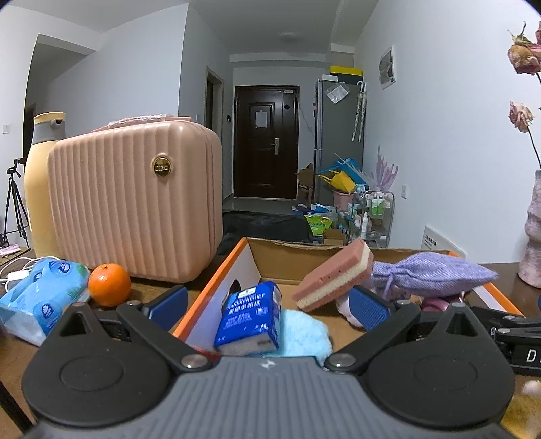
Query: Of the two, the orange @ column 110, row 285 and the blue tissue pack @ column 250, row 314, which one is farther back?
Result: orange
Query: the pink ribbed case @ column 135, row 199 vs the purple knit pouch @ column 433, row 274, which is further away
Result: pink ribbed case
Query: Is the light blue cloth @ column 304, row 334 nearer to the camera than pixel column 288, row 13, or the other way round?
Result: light blue cloth @ column 304, row 334
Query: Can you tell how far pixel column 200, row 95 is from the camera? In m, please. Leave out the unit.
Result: 2.79
